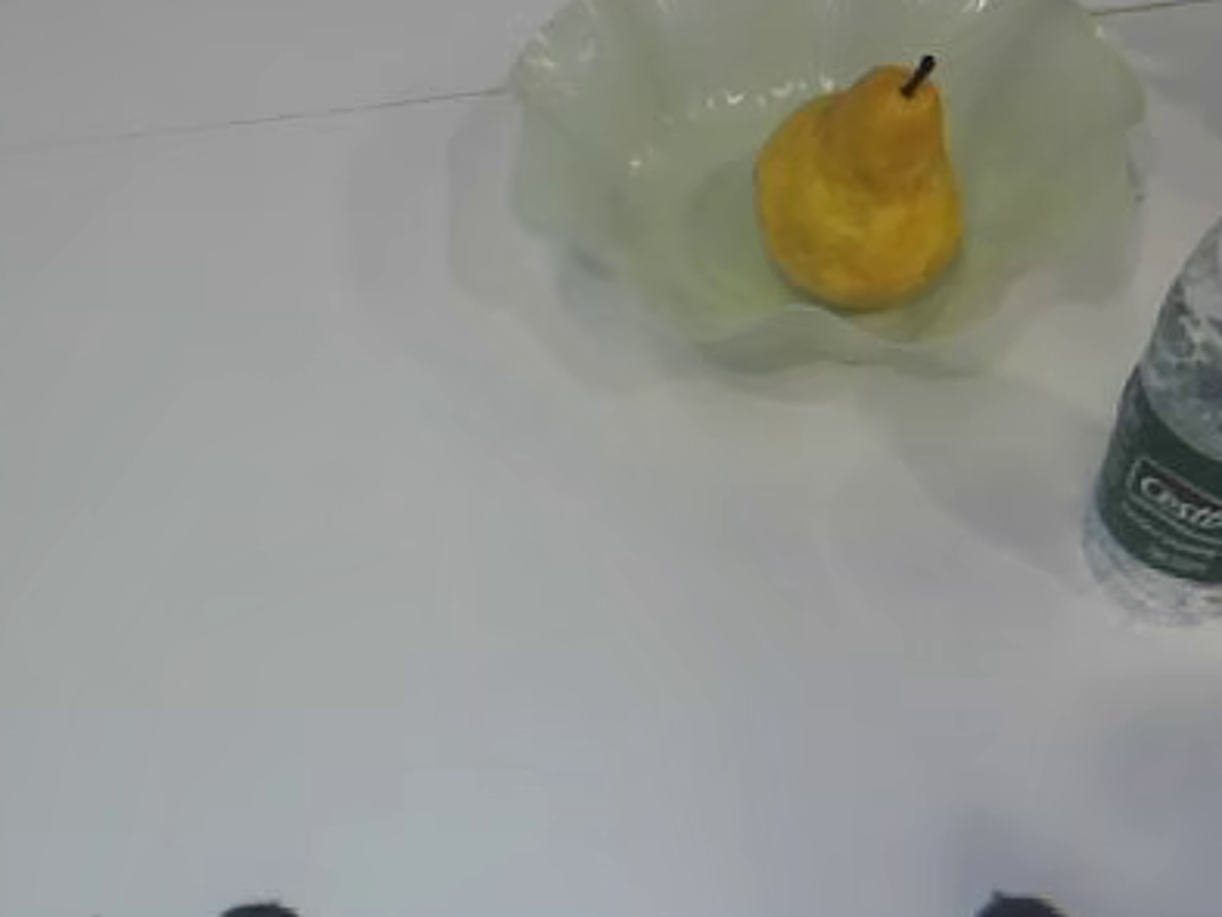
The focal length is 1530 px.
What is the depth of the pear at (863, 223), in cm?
49.2
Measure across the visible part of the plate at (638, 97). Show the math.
Real size ~ 20.7 cm
Edge pixels: (519, 139), (1135, 148)
Size in pixels = sqrt((1135 - 519)**2 + (148 - 139)**2) = 616 px
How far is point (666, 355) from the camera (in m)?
0.54
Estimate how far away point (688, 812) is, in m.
0.44
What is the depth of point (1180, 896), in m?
0.42
